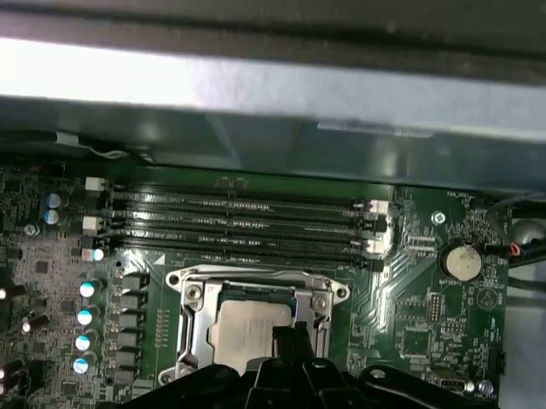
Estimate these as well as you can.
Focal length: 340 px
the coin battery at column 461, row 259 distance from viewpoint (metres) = 0.186
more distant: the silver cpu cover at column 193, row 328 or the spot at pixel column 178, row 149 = silver cpu cover at column 193, row 328
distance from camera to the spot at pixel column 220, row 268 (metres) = 0.188
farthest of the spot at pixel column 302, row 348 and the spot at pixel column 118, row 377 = spot at pixel column 118, row 377
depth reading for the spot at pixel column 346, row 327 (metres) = 0.191
